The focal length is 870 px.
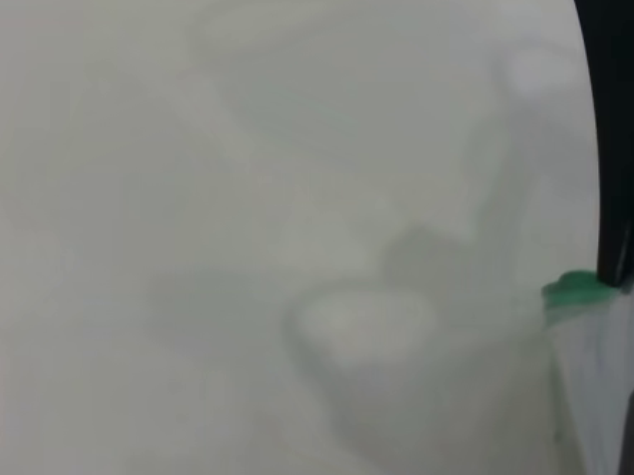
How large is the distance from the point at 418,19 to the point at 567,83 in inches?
3.46

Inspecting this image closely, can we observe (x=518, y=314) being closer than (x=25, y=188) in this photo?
Yes

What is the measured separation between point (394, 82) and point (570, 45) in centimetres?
8.9

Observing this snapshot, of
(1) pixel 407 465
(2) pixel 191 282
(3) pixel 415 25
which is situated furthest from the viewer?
(3) pixel 415 25

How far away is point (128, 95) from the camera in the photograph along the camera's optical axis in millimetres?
443

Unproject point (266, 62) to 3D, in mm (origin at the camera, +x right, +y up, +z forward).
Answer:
(-25, 89, 447)

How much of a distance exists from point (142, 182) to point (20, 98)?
93mm

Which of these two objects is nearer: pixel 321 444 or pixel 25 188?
pixel 321 444

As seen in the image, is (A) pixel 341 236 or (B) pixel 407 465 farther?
(A) pixel 341 236

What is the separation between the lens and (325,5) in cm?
47.0

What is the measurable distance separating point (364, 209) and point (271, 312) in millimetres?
63

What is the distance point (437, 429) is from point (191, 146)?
18.4 centimetres

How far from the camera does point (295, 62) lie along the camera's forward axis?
444 millimetres

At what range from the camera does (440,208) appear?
14.69 inches

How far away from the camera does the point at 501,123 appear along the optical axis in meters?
0.400

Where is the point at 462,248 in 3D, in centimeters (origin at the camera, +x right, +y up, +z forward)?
(6.0, -0.4, 35.9)

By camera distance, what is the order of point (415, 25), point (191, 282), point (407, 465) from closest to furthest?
point (407, 465) < point (191, 282) < point (415, 25)

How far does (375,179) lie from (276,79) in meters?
0.085

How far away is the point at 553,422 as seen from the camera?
30.5 centimetres

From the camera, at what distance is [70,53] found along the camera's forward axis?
1.539 feet

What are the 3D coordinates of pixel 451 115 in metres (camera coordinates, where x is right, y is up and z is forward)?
(0.063, 0.057, 0.408)

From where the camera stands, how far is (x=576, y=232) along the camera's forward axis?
0.356m

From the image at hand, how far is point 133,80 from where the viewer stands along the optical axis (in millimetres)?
450
